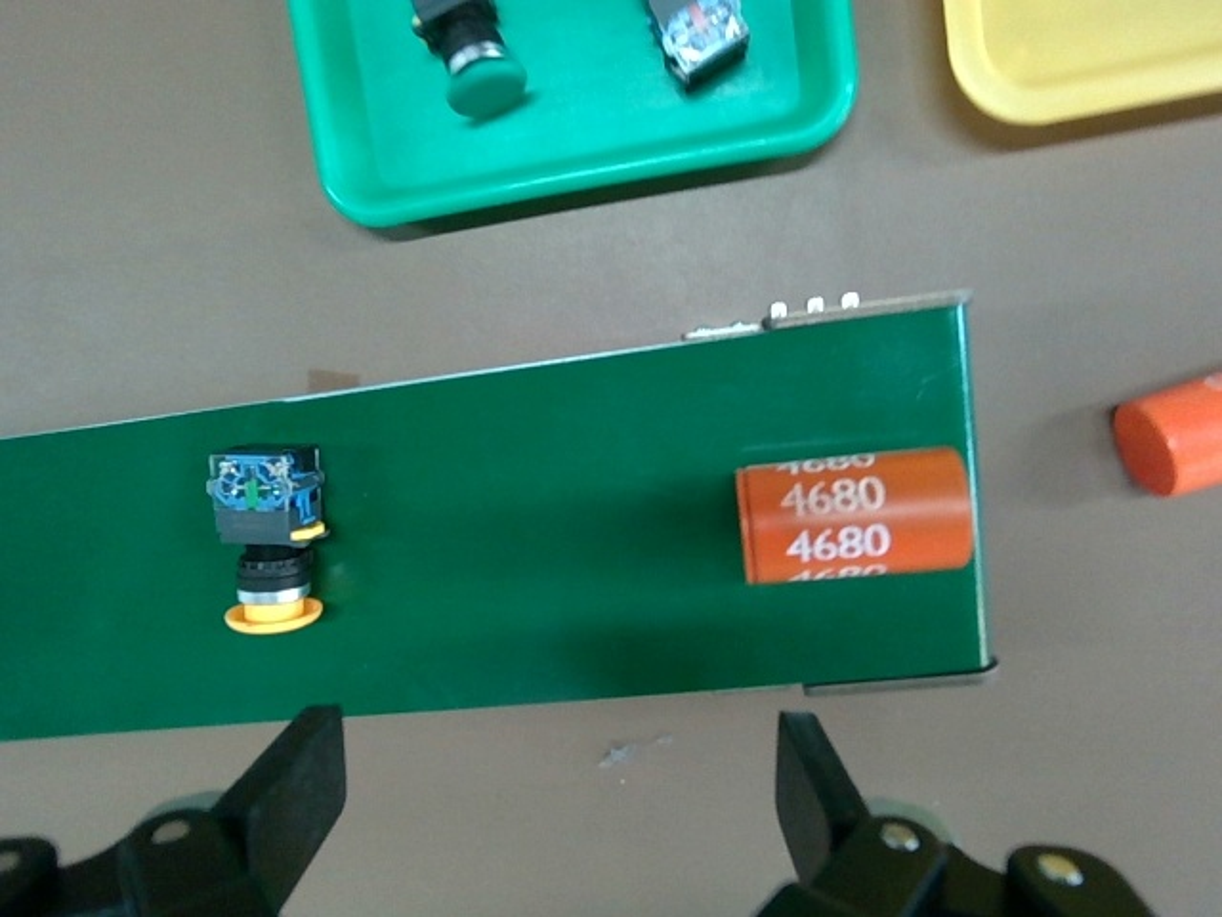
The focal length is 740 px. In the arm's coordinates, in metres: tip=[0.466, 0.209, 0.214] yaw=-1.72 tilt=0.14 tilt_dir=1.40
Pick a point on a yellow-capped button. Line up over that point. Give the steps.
Yellow-capped button: pixel (268, 535)
Spot straight below the gripper: (636, 561)
Error right in the picture ≈ -0.153 m
Error up in the picture ≈ 0.013 m
Picture right, in the arm's axes = (cos(yaw), sin(yaw)) = (cos(-1.72), sin(-1.72)) = (-0.149, -0.989)
Picture up, in the arm's axes = (-sin(yaw), cos(yaw)) = (0.989, -0.149)
Move = error right * picture right + error up * picture up = -0.153 * (-0.149, -0.989) + 0.013 * (0.989, -0.149) = (0.036, 0.149) m
New position = tip + move = (0.466, 0.209) + (0.036, 0.149) = (0.502, 0.358) m
Distance to move = sqrt(0.036^2 + 0.149^2) = 0.153 m
Already lined up (within 0.02 m)? 0.153 >= 0.02, so no
